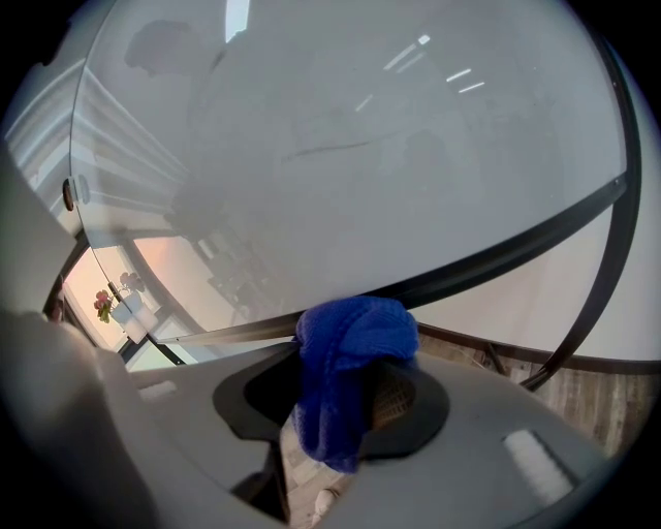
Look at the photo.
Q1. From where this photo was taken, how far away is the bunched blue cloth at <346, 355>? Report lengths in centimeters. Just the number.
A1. 7.8

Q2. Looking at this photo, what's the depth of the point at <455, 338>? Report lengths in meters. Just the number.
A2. 0.651

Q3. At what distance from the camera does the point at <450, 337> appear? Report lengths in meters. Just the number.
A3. 0.675

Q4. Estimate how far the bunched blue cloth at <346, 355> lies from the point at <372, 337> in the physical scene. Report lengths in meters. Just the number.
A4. 0.018

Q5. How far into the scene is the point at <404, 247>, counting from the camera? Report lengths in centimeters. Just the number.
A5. 9.0

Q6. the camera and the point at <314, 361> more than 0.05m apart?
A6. yes

